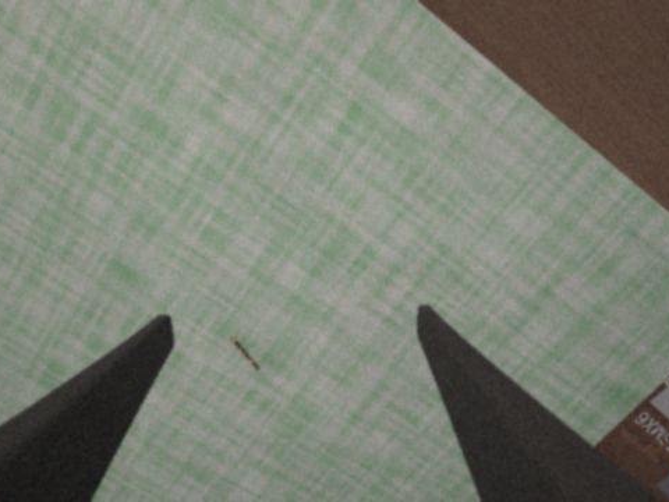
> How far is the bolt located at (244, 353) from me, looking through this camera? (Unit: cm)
25.3 cm
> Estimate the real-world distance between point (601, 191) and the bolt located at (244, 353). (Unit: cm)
21.9 cm
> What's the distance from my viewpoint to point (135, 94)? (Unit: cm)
21.5 cm
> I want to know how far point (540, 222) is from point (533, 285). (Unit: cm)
3.7 cm
